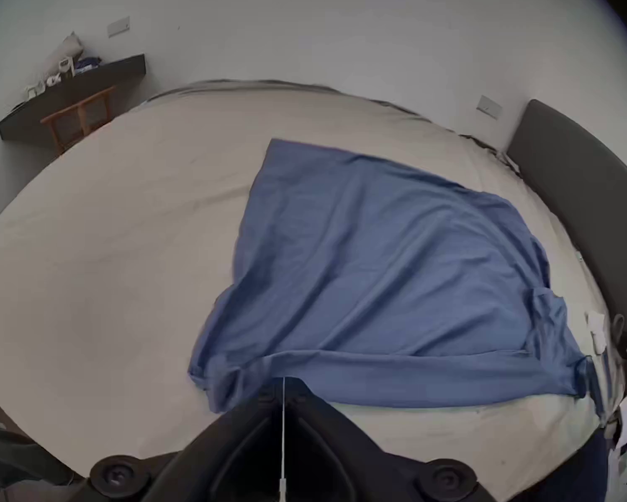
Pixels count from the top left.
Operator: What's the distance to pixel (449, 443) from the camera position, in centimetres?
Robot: 15.2 centimetres
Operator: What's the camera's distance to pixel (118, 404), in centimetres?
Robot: 12.1 centimetres
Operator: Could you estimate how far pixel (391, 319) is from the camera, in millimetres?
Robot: 232 millimetres
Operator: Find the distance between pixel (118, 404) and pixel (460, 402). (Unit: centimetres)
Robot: 32.3 centimetres
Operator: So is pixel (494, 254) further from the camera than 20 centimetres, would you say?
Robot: yes
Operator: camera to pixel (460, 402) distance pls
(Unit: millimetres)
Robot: 181 millimetres
